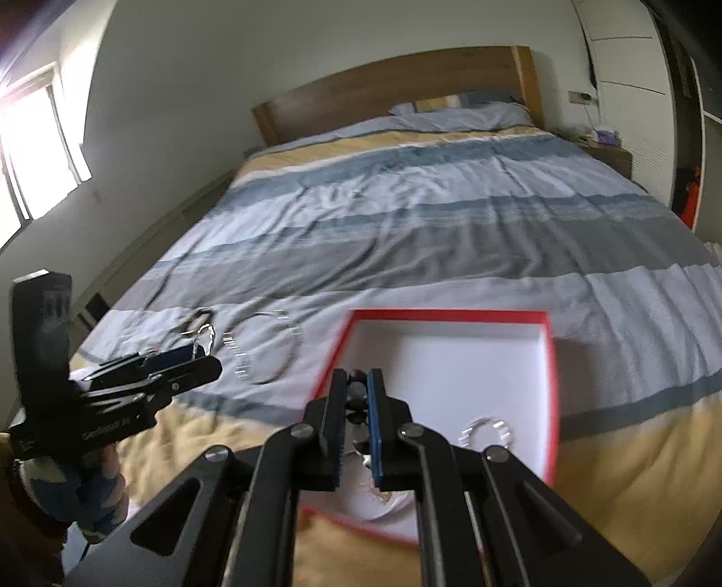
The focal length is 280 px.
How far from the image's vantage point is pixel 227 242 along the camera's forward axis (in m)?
0.72

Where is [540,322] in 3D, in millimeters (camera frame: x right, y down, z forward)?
(172, 17, 219)

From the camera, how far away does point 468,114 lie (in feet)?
3.48

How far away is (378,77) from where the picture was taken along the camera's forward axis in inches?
48.23

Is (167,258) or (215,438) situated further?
(167,258)

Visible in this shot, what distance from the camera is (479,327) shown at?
253mm

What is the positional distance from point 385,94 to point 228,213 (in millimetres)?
1142

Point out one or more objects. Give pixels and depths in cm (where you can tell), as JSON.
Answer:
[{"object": "beaded bracelet", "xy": [356, 406]}, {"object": "bed", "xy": [428, 216], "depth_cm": 48.5}]

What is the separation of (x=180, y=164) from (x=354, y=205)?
64.00 inches

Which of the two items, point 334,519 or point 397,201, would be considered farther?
point 397,201

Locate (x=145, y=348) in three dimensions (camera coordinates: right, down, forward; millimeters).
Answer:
(-437, 92, 444)

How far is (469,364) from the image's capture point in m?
0.25

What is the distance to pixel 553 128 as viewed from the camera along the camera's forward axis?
1126 mm

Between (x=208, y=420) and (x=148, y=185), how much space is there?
171.0 cm

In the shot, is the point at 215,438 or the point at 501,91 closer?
the point at 215,438

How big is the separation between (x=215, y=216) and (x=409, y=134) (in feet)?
3.14

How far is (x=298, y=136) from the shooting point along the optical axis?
158.6cm

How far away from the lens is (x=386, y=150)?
1025 millimetres
